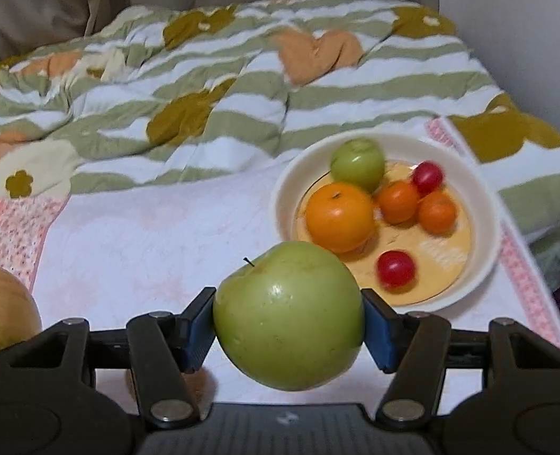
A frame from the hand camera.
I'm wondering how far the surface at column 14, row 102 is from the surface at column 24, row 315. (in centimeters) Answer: about 96.5 centimeters
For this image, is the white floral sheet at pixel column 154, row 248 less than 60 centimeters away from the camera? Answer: yes
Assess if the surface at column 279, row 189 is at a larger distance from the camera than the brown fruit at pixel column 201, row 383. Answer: yes
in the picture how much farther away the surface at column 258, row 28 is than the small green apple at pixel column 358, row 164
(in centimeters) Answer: about 63.4 centimeters
